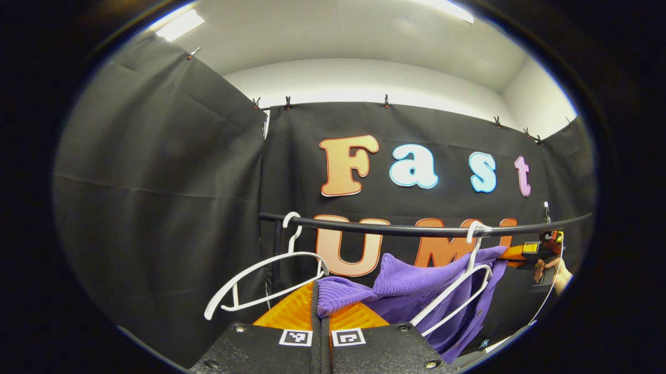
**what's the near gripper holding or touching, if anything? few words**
A purple ribbed garment

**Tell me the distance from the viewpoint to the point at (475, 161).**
~0.662 m

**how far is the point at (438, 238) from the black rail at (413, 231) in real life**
~0.532 m

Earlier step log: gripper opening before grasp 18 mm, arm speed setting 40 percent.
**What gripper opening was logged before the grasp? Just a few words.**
18 mm

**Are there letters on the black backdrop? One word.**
Yes

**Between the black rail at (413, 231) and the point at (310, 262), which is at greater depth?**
the point at (310, 262)

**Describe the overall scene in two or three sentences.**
A fisheye wrist view shows a dark clothes rail with white hangers and a purple ribbed garment in front of black curtains. Large colourful letters are stuck on the curtain behind, and pale walls and ceiling lights show above. A second orange gripper is at the right near a person's hand.

